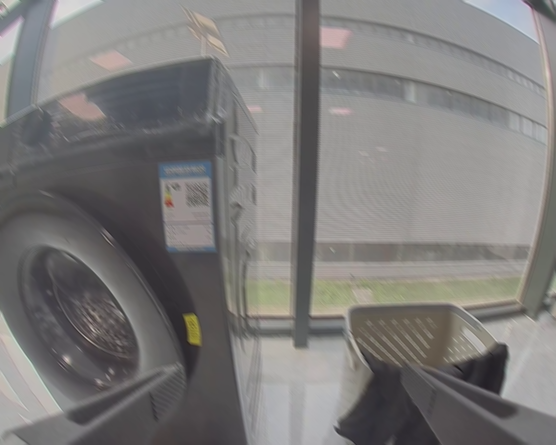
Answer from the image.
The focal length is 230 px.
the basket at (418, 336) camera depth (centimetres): 59.0
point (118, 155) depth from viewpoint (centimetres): 25.3
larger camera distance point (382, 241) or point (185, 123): point (382, 241)
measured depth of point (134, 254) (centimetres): 26.3
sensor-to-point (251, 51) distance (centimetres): 81.4
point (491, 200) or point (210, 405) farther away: point (491, 200)
